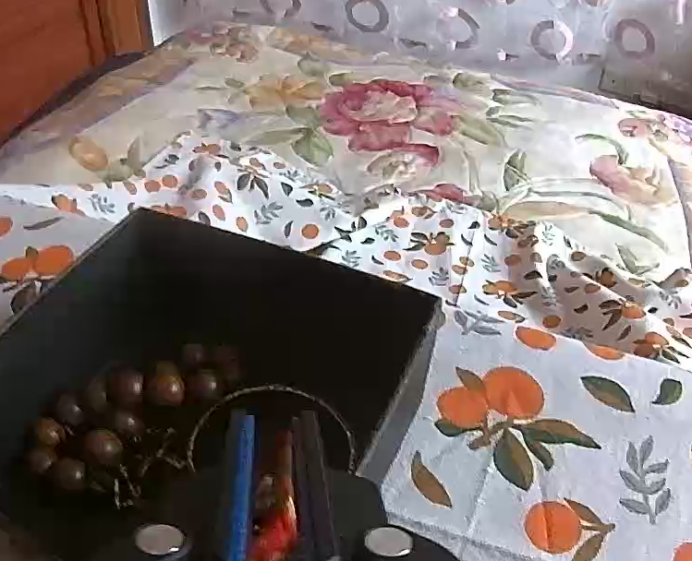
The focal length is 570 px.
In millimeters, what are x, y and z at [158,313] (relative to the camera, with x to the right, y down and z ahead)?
(-79, 14, 230)

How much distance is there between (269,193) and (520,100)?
0.649 metres

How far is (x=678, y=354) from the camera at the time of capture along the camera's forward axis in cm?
47.6

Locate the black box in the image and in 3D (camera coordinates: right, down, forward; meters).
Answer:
(184,304), at (-0.066, 0.010, 0.226)

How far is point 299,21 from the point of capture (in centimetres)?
195.6

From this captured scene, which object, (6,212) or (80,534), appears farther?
(6,212)

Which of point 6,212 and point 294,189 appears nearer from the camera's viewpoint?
point 6,212

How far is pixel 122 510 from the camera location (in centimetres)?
17.4

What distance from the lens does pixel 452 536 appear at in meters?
0.176

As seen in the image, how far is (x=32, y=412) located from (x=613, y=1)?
197.2 cm

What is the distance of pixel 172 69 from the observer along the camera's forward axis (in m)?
1.108

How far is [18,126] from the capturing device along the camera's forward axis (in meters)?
0.989

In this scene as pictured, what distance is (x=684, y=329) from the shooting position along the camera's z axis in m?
0.575

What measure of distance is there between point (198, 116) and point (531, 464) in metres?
0.927

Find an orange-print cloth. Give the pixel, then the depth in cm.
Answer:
(646,498), 18.4 cm

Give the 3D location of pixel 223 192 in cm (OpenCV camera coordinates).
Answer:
(-14.6, -10.6, 66.6)

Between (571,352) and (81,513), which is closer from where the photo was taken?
(81,513)

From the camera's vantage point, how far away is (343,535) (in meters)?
0.084

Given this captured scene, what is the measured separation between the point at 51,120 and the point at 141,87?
21.1cm
